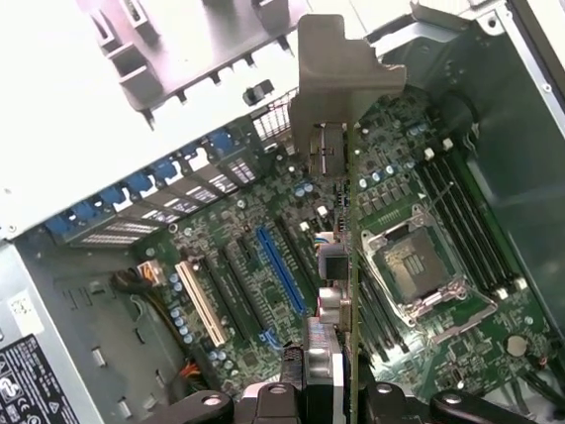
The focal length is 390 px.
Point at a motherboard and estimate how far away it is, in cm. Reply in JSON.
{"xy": [450, 316], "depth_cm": 37.3}
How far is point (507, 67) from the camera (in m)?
0.249
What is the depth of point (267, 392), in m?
0.109
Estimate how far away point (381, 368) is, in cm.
37.2
